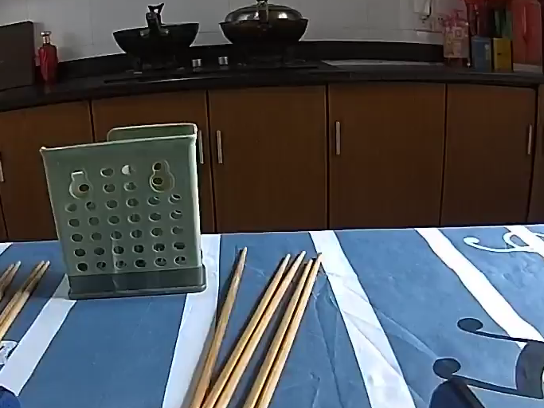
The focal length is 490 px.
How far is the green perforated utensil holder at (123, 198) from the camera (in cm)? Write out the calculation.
Actual span ~ 12.4 cm
Opposite edges: (55, 216), (198, 206)
Span in the image = sqrt((198 - 55)**2 + (216 - 206)**2) = 143 px
Distance = focal length * actual span / span in the image = 490 * 12.4 / 143 = 42.5 cm
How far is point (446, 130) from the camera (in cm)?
149.5
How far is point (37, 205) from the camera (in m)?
1.602
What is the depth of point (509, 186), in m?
1.560
